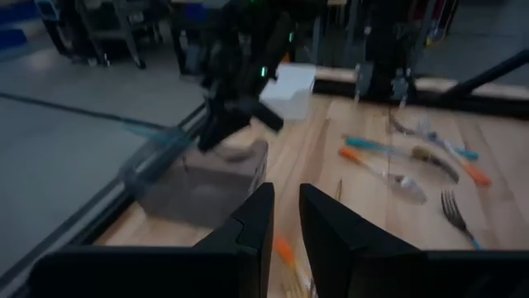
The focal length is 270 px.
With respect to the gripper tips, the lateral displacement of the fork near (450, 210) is 26.3 cm right.
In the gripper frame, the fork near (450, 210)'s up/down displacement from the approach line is 16.1 cm down.
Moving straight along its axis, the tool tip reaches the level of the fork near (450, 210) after 24.4 cm.
